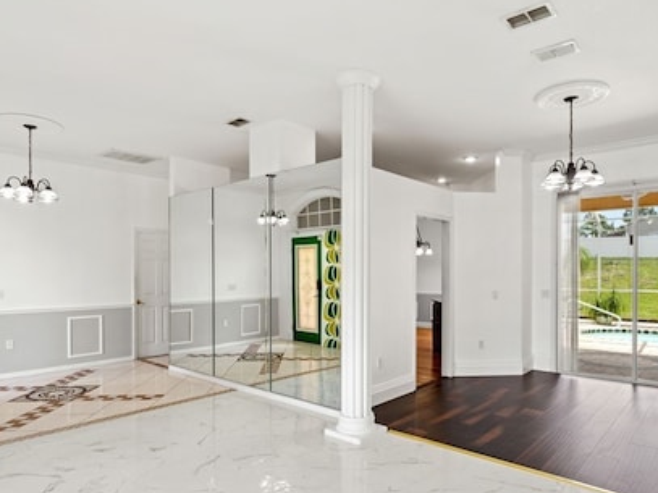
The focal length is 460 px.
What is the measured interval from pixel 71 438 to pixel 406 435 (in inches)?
111

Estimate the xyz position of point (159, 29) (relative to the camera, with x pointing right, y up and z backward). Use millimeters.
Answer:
(-1141, 1458, -3289)

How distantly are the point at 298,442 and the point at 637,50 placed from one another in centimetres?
400

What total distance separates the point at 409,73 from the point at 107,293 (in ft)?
18.4

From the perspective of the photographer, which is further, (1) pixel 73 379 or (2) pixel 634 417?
(1) pixel 73 379

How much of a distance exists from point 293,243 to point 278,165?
849 mm

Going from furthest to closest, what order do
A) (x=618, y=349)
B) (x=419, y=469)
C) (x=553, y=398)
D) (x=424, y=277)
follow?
(x=424, y=277) > (x=618, y=349) > (x=553, y=398) > (x=419, y=469)

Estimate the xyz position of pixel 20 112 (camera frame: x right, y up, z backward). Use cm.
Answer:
(-313, 135, -495)

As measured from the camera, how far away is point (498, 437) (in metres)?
3.77

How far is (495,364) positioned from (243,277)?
3495 mm

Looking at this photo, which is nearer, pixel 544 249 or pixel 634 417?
pixel 634 417

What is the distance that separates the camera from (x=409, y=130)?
5382 millimetres

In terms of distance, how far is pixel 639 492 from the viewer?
2.79 metres

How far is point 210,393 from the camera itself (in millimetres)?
5257

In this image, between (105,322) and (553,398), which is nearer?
(553,398)

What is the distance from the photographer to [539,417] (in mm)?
4256

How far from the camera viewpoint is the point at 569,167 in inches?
179

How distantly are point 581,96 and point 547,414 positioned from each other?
301 cm

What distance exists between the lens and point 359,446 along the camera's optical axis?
11.9ft

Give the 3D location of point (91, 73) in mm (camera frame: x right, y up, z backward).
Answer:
(-1951, 1415, -4011)

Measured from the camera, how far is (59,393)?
5.36m

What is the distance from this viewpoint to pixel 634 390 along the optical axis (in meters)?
5.25

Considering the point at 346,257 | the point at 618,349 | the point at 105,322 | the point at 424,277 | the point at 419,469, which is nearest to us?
the point at 419,469
